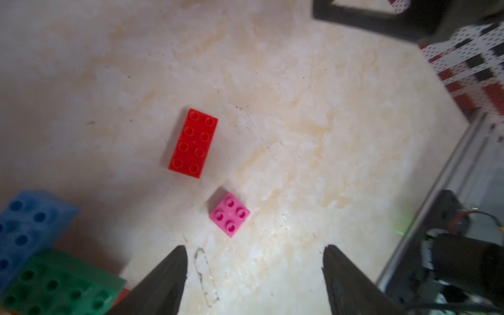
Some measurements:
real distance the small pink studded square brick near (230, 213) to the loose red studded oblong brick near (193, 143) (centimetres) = 7.9
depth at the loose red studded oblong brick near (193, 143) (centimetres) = 18.6
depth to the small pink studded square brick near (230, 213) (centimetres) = 18.3
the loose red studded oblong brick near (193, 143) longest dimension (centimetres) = 6.4
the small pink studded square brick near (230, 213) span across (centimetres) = 3.3
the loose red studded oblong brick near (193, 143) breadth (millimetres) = 33
